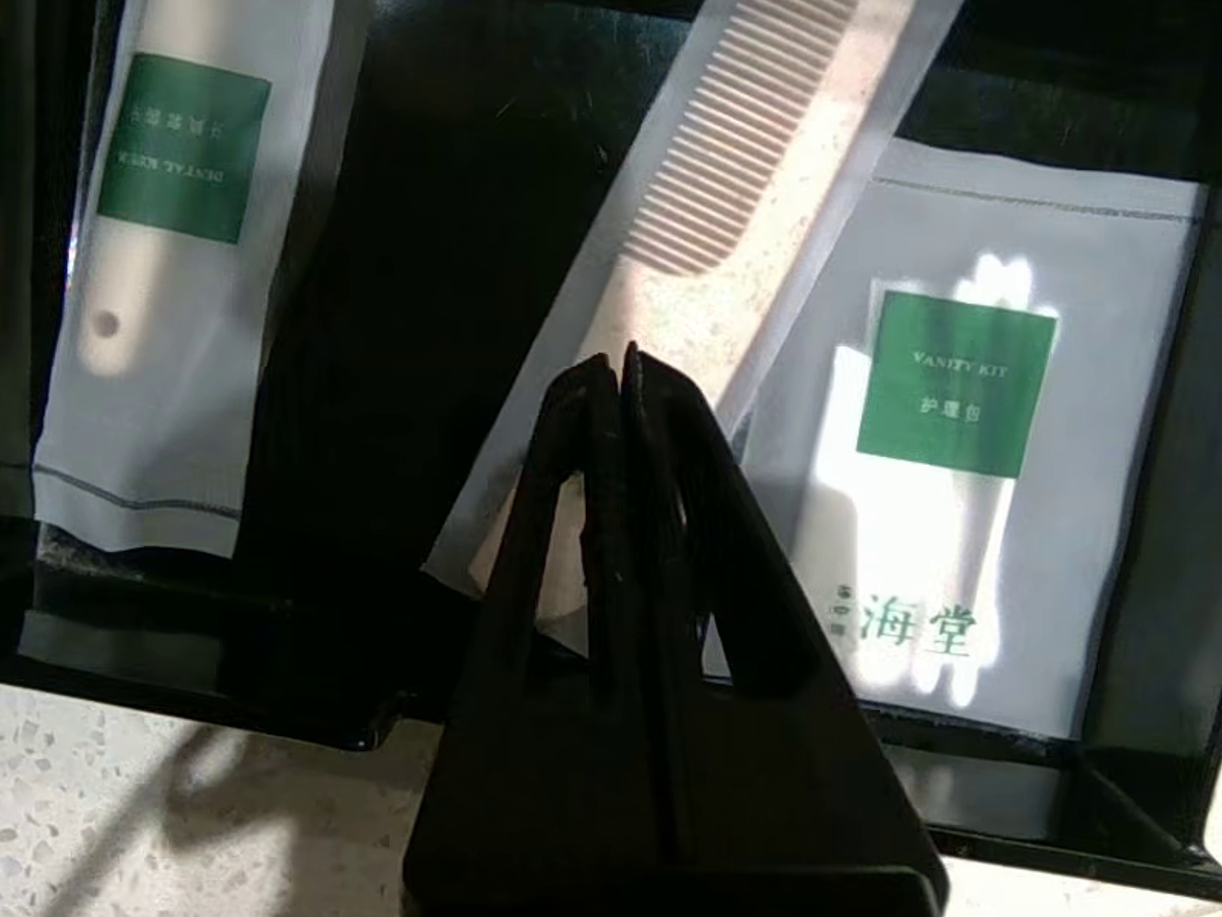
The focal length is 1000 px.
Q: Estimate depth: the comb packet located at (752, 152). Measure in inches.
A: Approximately 6.8 inches.
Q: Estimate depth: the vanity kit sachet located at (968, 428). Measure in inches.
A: Approximately 6.8 inches.
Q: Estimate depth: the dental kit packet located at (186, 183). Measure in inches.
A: Approximately 6.7 inches.
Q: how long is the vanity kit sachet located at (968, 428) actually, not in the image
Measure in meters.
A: Approximately 0.097 meters.
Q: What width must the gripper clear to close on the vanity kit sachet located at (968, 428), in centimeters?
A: Approximately 6.3 centimeters.
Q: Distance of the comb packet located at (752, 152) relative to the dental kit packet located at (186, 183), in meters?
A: Approximately 0.097 meters.
